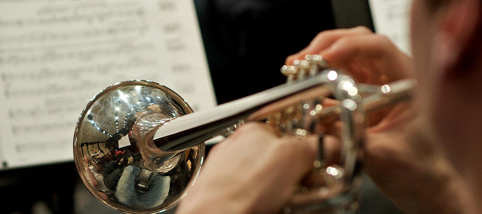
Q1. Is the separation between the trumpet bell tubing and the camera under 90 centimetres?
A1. yep

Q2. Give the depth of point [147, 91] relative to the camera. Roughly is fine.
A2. 69 centimetres

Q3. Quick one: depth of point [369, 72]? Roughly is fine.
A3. 58 centimetres

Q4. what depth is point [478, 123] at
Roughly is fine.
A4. 40 centimetres

